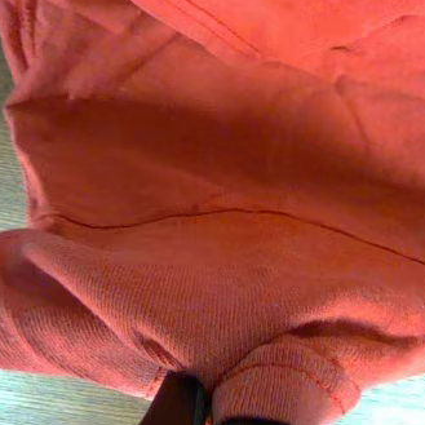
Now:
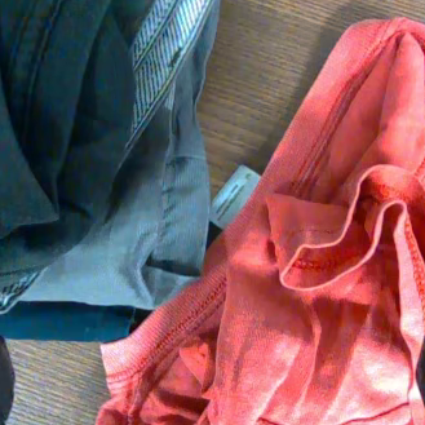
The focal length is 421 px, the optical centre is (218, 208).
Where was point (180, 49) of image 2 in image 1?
out of view
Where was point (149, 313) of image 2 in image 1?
out of view
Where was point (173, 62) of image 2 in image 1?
out of view
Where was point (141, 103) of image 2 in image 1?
out of view
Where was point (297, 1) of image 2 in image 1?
out of view
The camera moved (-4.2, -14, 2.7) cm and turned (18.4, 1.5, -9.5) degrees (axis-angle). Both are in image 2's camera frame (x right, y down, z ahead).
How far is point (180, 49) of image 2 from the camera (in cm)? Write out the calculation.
Match in image 1: out of view, so can't triangulate
Estimated depth ≈ 18.2 cm
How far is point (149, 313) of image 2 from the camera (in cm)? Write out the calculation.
Match in image 1: out of view, so can't triangulate
Estimated depth ≈ 18.7 cm
